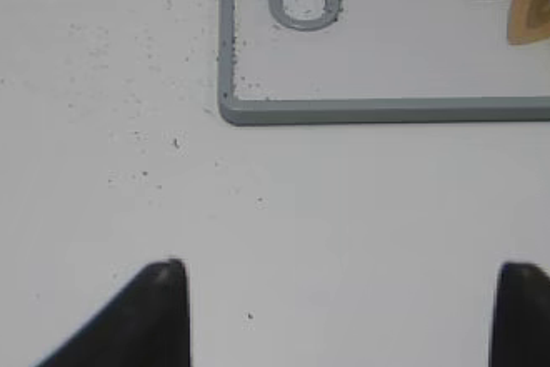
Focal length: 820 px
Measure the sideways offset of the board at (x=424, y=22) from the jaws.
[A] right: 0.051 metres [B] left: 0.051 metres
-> [A]
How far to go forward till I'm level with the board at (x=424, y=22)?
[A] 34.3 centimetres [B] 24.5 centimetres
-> [A]
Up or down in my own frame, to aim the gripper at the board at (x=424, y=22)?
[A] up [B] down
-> [B]
